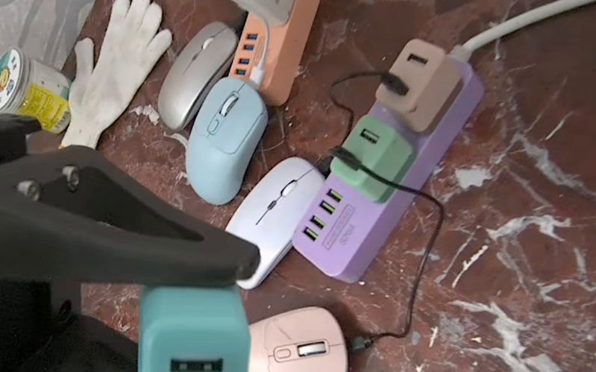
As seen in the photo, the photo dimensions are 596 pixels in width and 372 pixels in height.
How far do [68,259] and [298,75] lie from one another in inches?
14.41

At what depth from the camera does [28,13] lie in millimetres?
653

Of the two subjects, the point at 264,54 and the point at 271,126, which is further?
the point at 271,126

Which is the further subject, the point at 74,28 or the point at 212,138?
the point at 74,28

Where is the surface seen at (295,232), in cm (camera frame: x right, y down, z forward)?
(-0.5, 3.3, 38.7)

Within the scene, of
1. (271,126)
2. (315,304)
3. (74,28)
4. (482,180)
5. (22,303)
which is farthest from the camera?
(74,28)

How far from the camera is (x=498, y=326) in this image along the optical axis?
1.114ft

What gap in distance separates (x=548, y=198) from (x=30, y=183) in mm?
312

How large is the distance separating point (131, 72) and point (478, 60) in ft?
1.224

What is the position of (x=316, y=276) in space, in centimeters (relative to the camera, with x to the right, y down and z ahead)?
(1.1, 6.7, 40.5)

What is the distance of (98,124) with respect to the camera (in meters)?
0.578

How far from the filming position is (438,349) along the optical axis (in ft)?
1.155

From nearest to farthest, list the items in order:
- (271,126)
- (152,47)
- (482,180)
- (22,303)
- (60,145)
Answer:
(22,303) < (482,180) < (271,126) < (152,47) < (60,145)

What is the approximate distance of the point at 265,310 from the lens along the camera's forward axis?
418mm

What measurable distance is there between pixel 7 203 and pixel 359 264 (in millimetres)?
291

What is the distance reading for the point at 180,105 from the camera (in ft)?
1.636

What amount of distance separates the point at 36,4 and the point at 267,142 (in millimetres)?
438

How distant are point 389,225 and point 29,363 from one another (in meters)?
0.270

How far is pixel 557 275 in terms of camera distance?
333mm

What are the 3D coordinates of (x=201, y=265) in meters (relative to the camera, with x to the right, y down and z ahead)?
(-0.024, 0.018, 0.121)

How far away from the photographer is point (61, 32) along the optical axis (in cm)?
69.5

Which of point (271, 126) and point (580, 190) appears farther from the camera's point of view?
point (271, 126)

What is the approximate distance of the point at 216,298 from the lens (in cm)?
12.1
